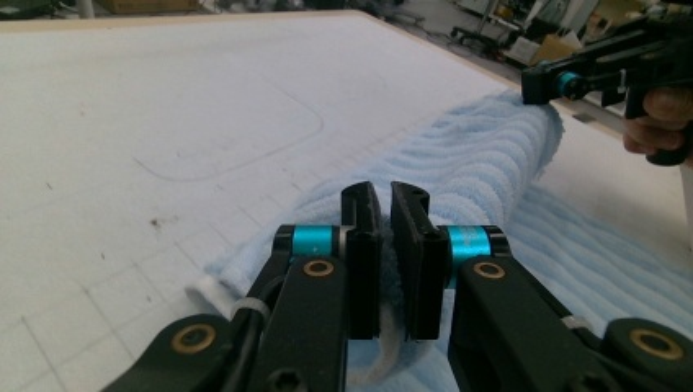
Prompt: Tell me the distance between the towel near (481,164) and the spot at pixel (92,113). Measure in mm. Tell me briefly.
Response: The towel near (481,164) and the spot at pixel (92,113) are 244 mm apart.

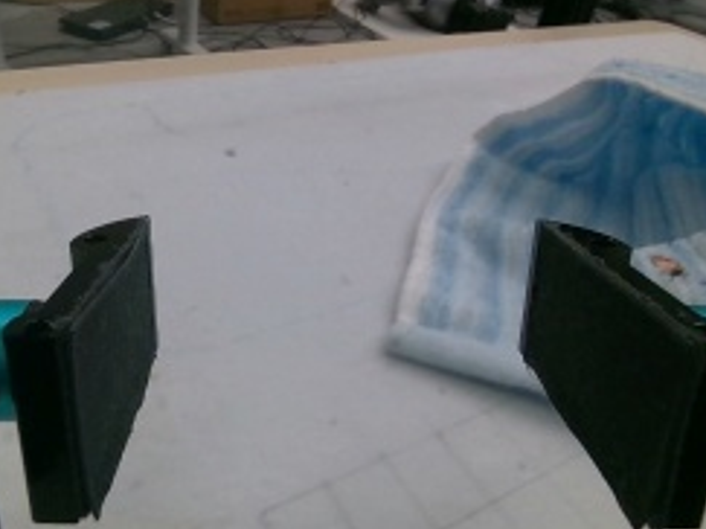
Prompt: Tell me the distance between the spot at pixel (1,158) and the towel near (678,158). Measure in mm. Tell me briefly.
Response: The spot at pixel (1,158) and the towel near (678,158) are 288 mm apart.

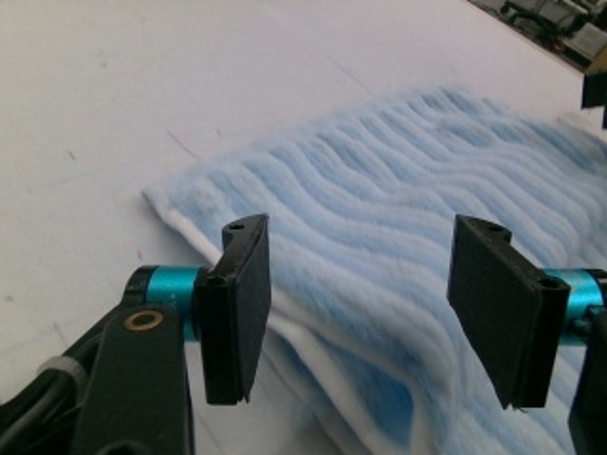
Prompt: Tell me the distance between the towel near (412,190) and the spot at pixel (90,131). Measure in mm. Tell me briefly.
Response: The towel near (412,190) and the spot at pixel (90,131) are 151 mm apart.

